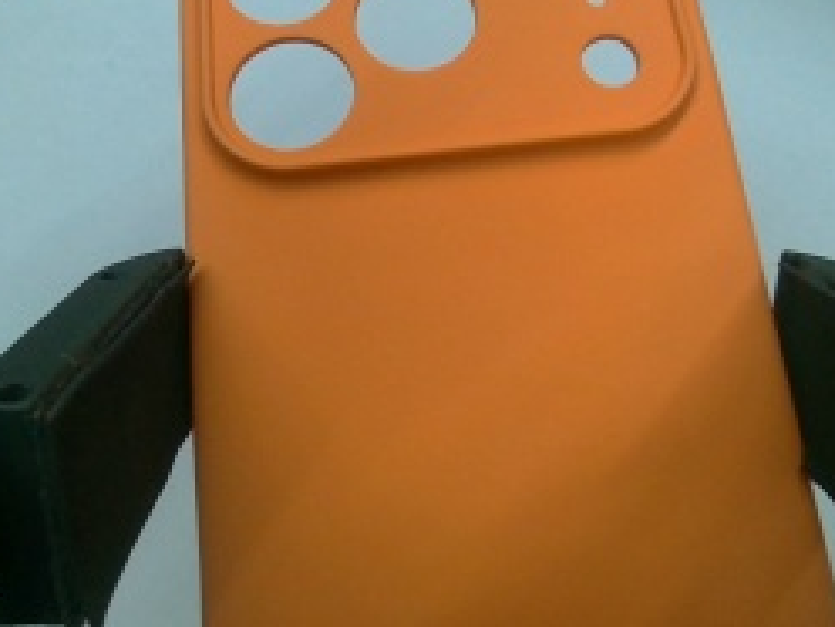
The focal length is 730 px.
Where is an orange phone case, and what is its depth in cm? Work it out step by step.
Position in the image: (503, 476)
Endpoints: (192, 285), (760, 258)
Apparent size = √((760 − 192)² + (285 − 258)²) = 569 px
True size ≈ 6.8 cm
Distance = focal length × true size ÷ apparent size = 730 × 6.8 ÷ 569 = 8.7 cm
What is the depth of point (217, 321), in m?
0.086
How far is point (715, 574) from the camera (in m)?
0.078
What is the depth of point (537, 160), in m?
0.088
